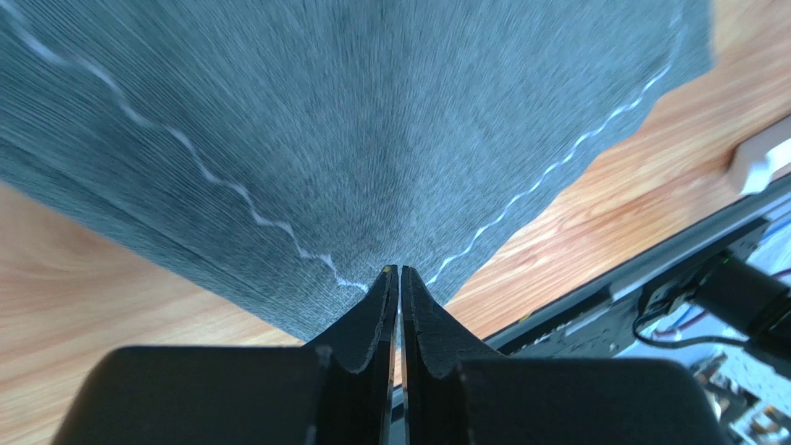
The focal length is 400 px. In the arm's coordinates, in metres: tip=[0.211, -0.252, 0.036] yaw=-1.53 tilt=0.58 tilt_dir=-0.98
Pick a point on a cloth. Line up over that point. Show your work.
Cloth: pixel (295, 143)
Spot straight below the gripper: (365, 236)
Gap right in the image ≈ -0.024 m
Gap up in the image ≈ 0.047 m
Image right, in the arm's axes = (cos(yaw), sin(yaw)) = (cos(-1.53), sin(-1.53)) = (0.041, -0.999)
Image up, in the arm's axes = (-sin(yaw), cos(yaw)) = (0.999, 0.041)
Move = gap right · image right + gap up · image up = -0.024 · (0.041, -0.999) + 0.047 · (0.999, 0.041) = (0.046, 0.026) m
Target = tip + move = (0.211, -0.252) + (0.046, 0.026) = (0.257, -0.226) m
Length of the move = √(0.046² + 0.026²) = 0.053 m
Lined up already (within 0.02 m)? 0.053 ≥ 0.02, so no
